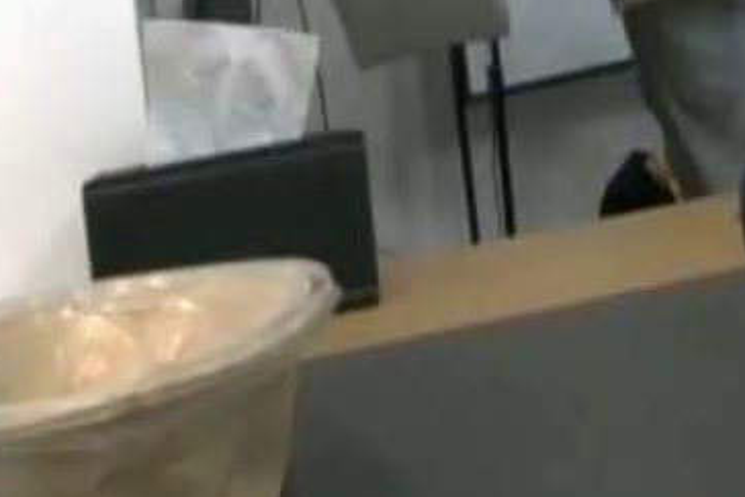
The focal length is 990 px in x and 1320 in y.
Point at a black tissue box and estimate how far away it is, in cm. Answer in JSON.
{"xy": [230, 207], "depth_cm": 67.4}
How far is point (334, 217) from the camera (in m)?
0.677
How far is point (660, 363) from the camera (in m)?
0.453
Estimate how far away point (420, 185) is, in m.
3.004
